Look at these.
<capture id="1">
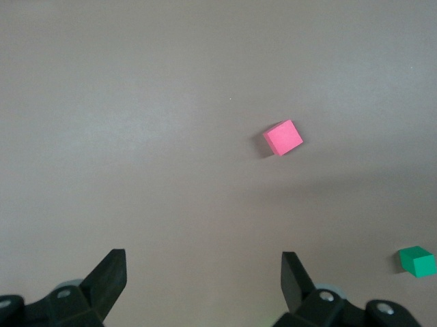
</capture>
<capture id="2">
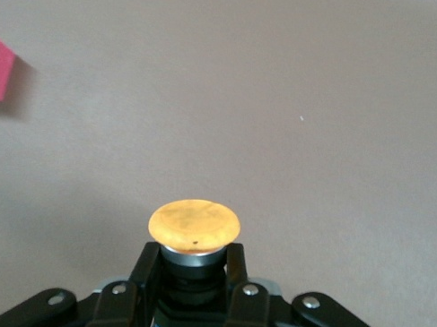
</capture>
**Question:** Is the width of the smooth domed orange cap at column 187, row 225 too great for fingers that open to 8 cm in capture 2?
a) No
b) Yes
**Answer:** a

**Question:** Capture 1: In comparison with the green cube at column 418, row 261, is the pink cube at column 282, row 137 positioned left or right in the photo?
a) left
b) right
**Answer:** a

